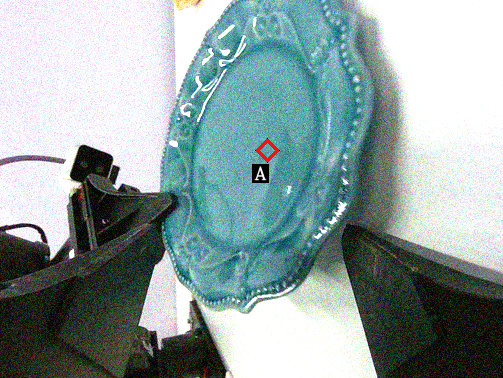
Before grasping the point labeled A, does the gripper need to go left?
No.
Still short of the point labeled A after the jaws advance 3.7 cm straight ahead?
Yes.
